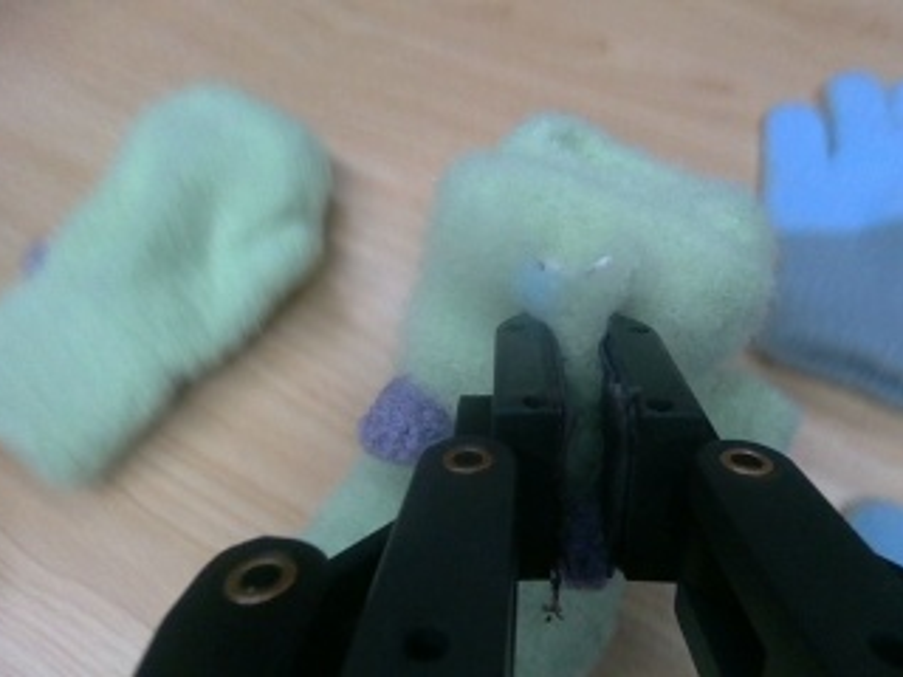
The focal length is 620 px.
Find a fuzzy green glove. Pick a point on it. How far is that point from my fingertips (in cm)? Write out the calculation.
Where the fingertips would meet: pixel (558, 373), depth: about 11.2 cm
Fuzzy green glove: pixel (187, 246), depth: about 16.4 cm
Forward = object depth - fingertip depth = 16.4 - 11.2 = 5.2 cm
Right of the fingertips: about -9.5 cm
Down from the fingertips: about -3.1 cm
Total distance = sqrt(forward^2 + right^2 + down^2) = sqrt(5.2^2 + (-9.5)^2 + (-3.1)^2) = 11.3 cm
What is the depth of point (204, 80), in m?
0.22
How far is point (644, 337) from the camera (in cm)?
8.4
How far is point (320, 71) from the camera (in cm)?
22.5
